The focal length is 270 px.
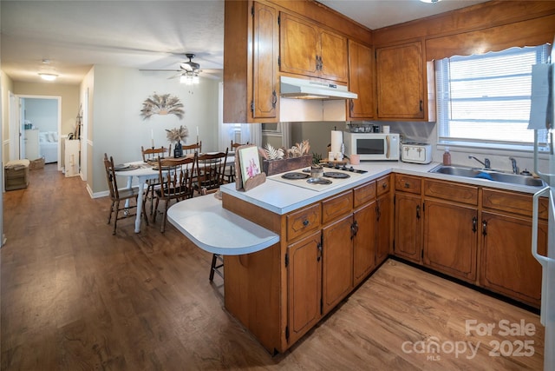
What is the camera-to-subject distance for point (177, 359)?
5.48ft

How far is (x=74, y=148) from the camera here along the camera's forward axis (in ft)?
24.6

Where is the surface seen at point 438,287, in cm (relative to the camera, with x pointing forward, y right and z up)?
(239, 140, -89)

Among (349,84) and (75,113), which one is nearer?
(349,84)

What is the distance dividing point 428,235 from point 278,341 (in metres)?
1.73

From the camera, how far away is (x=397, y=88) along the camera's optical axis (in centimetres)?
301

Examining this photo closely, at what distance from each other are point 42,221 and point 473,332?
540cm

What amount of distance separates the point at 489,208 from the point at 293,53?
6.60 feet

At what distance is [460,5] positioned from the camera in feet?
8.17

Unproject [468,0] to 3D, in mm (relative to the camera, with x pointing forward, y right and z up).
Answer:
(2393, 1673, 1616)

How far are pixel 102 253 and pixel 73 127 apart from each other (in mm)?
7300

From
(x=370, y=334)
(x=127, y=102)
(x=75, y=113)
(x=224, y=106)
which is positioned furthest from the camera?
(x=75, y=113)

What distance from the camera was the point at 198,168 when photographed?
12.8 ft

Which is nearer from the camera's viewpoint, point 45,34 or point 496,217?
point 496,217

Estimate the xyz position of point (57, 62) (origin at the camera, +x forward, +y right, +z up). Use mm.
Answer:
(4965, -3992, 2236)

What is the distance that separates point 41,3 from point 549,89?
406 cm

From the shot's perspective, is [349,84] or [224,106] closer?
[224,106]

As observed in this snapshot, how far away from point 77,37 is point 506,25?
4.72 metres

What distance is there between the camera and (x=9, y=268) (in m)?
2.73

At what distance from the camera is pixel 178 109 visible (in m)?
6.25

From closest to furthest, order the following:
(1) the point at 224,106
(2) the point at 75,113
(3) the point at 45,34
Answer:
(1) the point at 224,106
(3) the point at 45,34
(2) the point at 75,113

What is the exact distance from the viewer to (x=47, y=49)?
13.6 ft

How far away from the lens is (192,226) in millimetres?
1555
